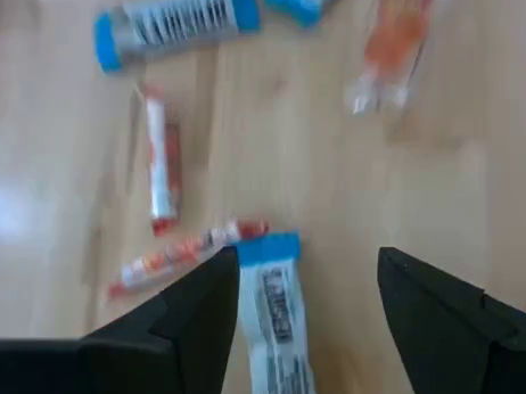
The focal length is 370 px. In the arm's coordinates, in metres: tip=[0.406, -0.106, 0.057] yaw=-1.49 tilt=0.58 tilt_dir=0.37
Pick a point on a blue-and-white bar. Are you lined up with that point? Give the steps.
Blue-and-white bar: pixel (276, 314)
Where the gripper would land: (324, 266)
Offset right in the image ≈ -0.021 m
Offset up in the image ≈ -0.020 m
Image right, in the arm's axes = (cos(yaw), sin(yaw)) = (cos(-1.49), sin(-1.49)) = (0.081, -0.997)
Image up, in the arm's axes = (-sin(yaw), cos(yaw)) = (0.997, 0.081)
Move = offset right × image right + offset up × image up = -0.021 × (0.081, -0.997) + (-0.020) × (0.997, 0.081) = (-0.022, 0.019) m
Target = tip + move = (0.406, -0.106) + (-0.022, 0.019) = (0.384, -0.087) m
Length of the move = √((-0.022)² + 0.019²) = 0.029 m
Lined up (within 0.02 m)? 0.029 ≥ 0.02, so no
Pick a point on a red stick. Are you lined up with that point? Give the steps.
Red stick: pixel (182, 254)
Where the gripper would land: (324, 266)
Offset right in the image ≈ -0.067 m
Offset up in the image ≈ 0.006 m
Image right, in the arm's axes = (cos(yaw), sin(yaw)) = (cos(-1.49), sin(-1.49)) = (0.081, -0.997)
Image up, in the arm's axes = (-sin(yaw), cos(yaw)) = (0.997, 0.081)
Move = offset right × image right + offset up × image up = -0.067 × (0.081, -0.997) + 0.006 × (0.997, 0.081) = (0.001, 0.067) m
Target = tip + move = (0.406, -0.106) + (0.001, 0.067) = (0.407, -0.039) m
Length of the move = √(0.001² + 0.067²) = 0.067 m
Lined up (within 0.02 m)? 0.067 ≥ 0.02, so no
